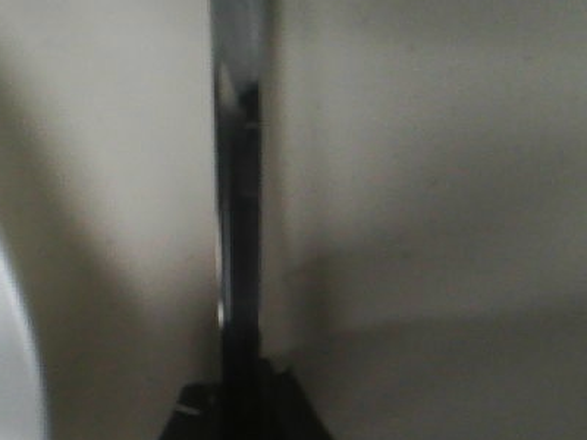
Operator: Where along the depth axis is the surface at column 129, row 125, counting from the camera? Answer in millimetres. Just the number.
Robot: 119
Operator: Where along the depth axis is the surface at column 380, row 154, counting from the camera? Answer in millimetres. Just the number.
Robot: 121
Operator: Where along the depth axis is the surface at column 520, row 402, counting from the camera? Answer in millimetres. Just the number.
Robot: 127
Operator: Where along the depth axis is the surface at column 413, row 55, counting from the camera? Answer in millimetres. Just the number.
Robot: 119
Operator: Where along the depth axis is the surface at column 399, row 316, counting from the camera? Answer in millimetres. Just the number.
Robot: 125
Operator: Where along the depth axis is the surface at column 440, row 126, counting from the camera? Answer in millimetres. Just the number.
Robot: 120
